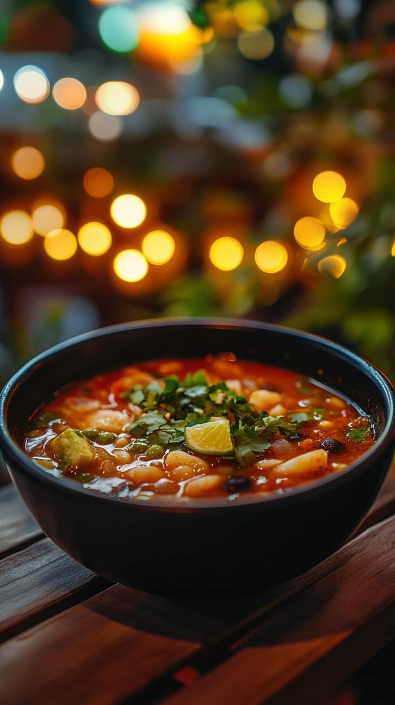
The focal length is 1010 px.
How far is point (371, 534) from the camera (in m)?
0.45
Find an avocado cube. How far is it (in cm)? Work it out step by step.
Pixel: (71, 450)
Edges: (50, 441), (93, 459)
Size in pixels = √((93 − 50)² + (459 − 441)²) = 47 px
Actual size ≈ 2.0 cm
Depth = focal length × actual size ÷ size in pixels = 1010 × 2.0 ÷ 47 = 43.0 cm
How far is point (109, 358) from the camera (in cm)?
51.0
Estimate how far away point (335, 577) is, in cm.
42.3
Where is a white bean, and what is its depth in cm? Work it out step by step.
Pixel: (303, 464)
Edges: (273, 472), (327, 458)
Size in pixels = √((327 − 273)² + (472 − 458)²) = 56 px
Actual size ≈ 2.4 cm
Depth = focal length × actual size ÷ size in pixels = 1010 × 2.4 ÷ 56 = 43.3 cm
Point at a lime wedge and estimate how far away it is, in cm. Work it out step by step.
Pixel: (210, 438)
Edges: (185, 436), (231, 440)
Size in pixels = √((231 − 185)² + (440 − 436)²) = 46 px
Actual size ≈ 2.0 cm
Depth = focal length × actual size ÷ size in pixels = 1010 × 2.0 ÷ 46 = 43.9 cm
